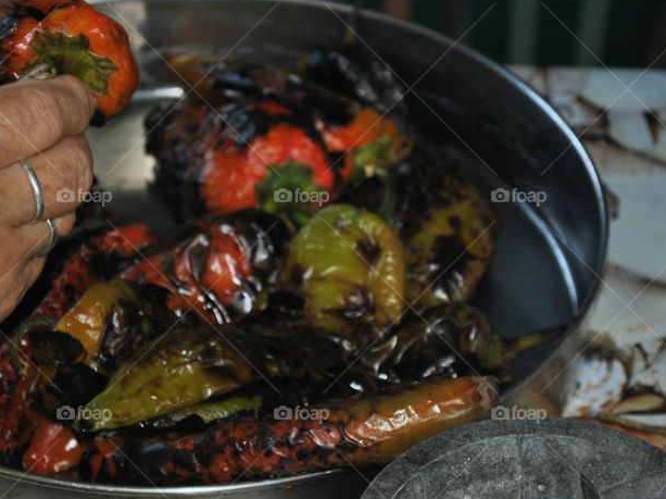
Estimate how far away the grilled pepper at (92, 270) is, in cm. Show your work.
Endpoints: (32, 315), (141, 223)
True size ~ 5.2 cm
Size in the image = sqrt((141 - 32)**2 + (315 - 223)**2) = 143 px
Focal length ~ 2470 px
Distance = focal length * true size / size in the image = 2470 * 5.2 / 143 = 89.8 cm
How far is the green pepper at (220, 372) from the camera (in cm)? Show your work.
Endpoints: (77, 418), (342, 352)
True size ~ 9.3 cm
Size in the image = sqrt((342 - 77)**2 + (418 - 352)**2) = 273 px
Distance = focal length * true size / size in the image = 2470 * 9.3 / 273 = 84.1 cm
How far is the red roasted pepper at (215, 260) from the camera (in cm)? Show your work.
Endpoints: (121, 272), (273, 272)
True size ~ 5.5 cm
Size in the image = 273 - 121 = 152 px
Distance = focal length * true size / size in the image = 2470 * 5.5 / 152 = 89.4 cm
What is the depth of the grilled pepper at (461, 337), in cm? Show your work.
Endpoints: (374, 345), (556, 337)
True size ~ 6.3 cm
Size in the image = sqrt((556 - 374)**2 + (345 - 337)**2) = 182 px
Distance = focal length * true size / size in the image = 2470 * 6.3 / 182 = 85.5 cm
